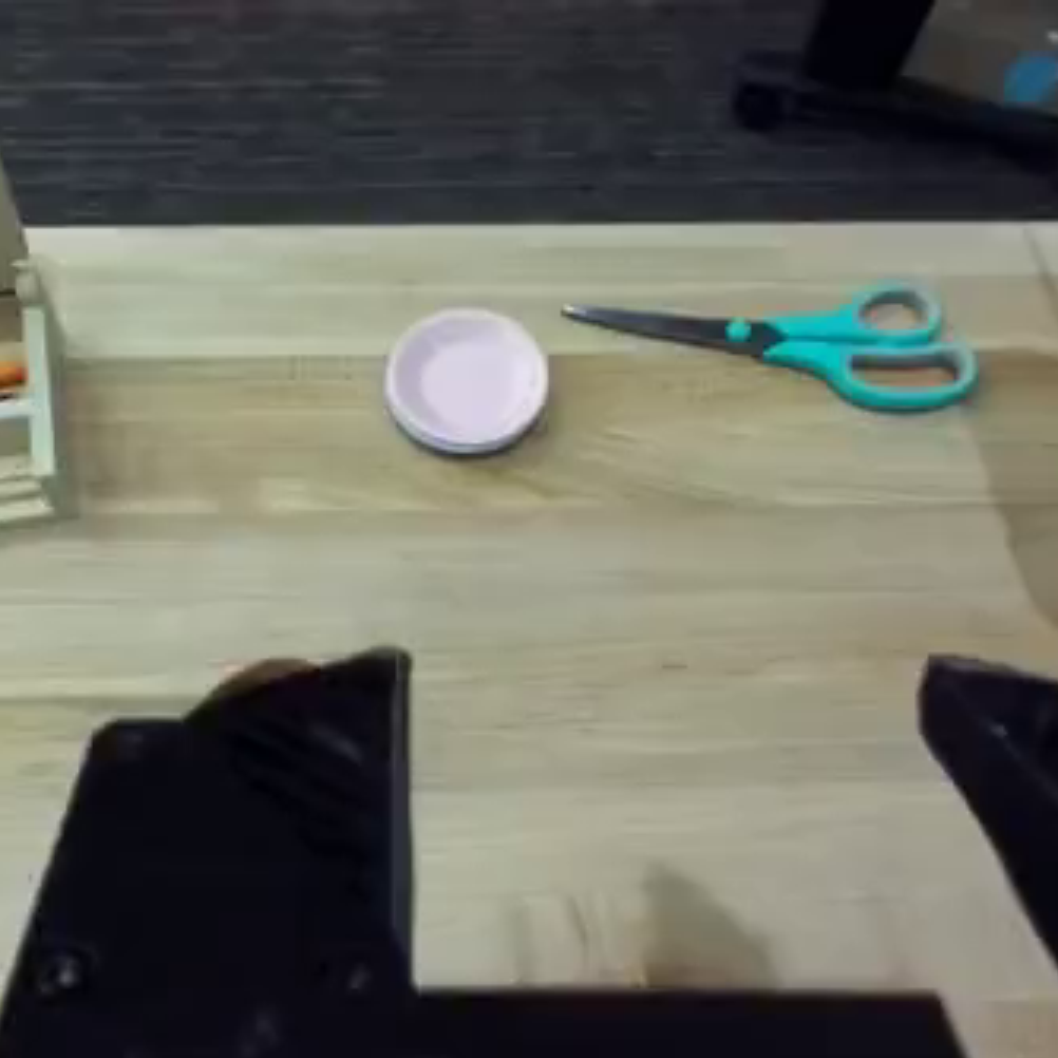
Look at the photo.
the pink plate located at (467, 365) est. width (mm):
79
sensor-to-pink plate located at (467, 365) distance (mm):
587
